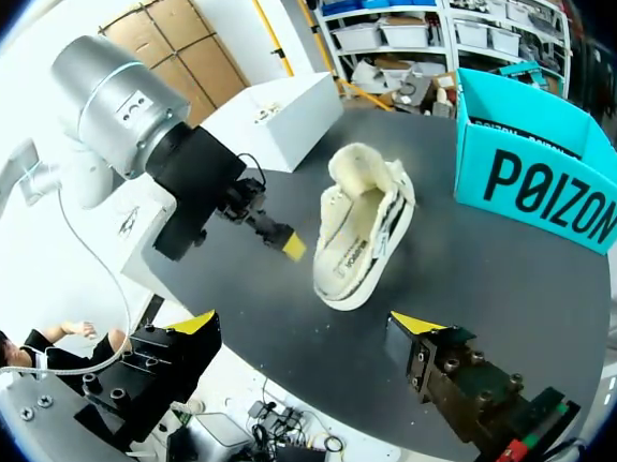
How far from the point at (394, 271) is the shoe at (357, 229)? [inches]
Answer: Approx. 3.2 inches
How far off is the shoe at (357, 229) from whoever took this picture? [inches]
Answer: Approx. 12.6 inches
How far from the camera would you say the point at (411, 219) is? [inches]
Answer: Approx. 13.6 inches
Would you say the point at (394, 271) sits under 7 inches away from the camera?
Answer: No
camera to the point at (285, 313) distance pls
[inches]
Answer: Approx. 12.9 inches
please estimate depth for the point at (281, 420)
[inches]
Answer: Approx. 26.6 inches
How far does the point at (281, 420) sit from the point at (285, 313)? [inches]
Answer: Approx. 29.0 inches
